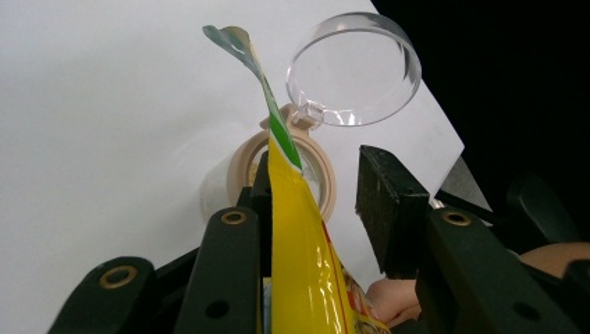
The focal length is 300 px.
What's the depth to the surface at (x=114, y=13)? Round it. 26 centimetres or so.
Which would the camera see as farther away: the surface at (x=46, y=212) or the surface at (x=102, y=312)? The surface at (x=46, y=212) is the more distant one.
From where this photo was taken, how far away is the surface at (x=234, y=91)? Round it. I'd say 31 centimetres.
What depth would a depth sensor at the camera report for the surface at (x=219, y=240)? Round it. Somewhere near 7 centimetres.
